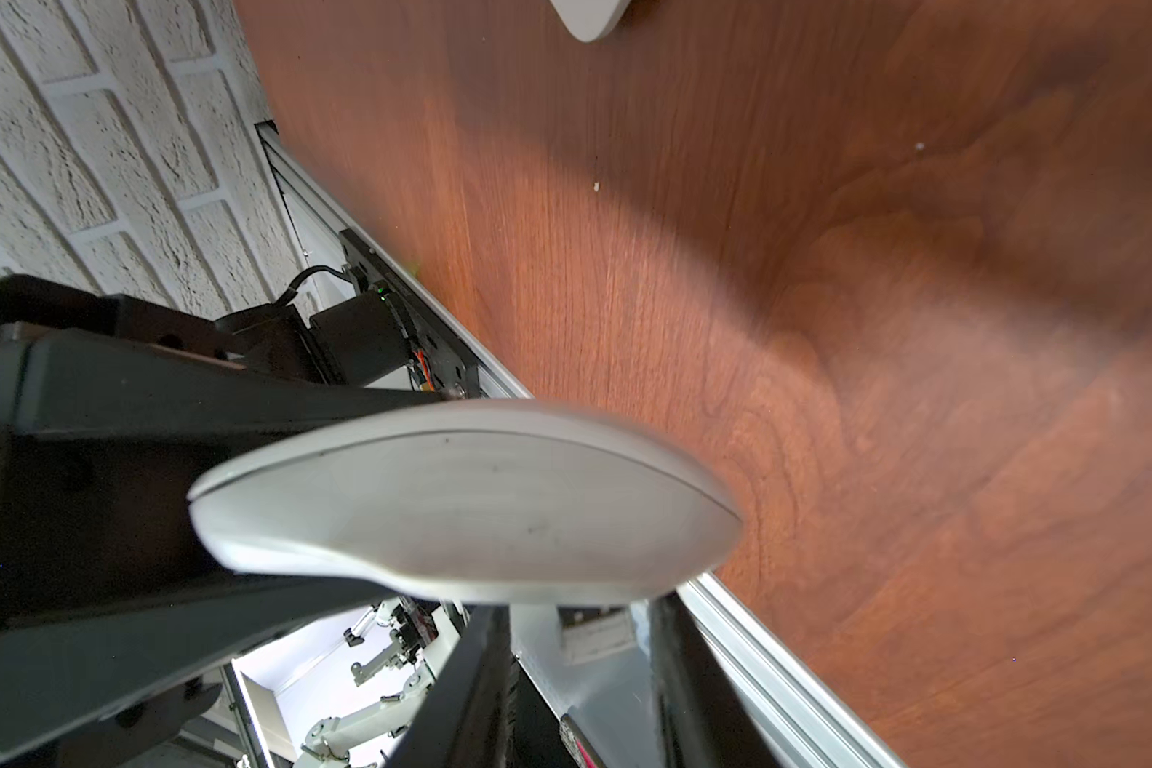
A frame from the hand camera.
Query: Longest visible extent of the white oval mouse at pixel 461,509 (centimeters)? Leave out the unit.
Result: 10.1
